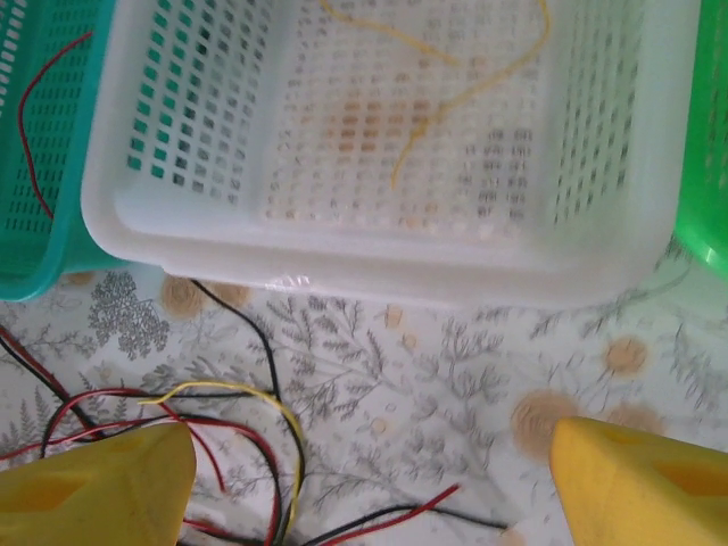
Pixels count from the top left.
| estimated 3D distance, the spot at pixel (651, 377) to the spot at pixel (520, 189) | 0.122m |
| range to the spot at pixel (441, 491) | 0.254m |
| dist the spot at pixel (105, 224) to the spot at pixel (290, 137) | 0.138m |
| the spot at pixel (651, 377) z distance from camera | 0.230m |
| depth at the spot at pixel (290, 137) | 0.310m |
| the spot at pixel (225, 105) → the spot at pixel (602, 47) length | 0.219m |
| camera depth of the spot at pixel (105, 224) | 0.220m |
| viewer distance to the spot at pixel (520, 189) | 0.256m |
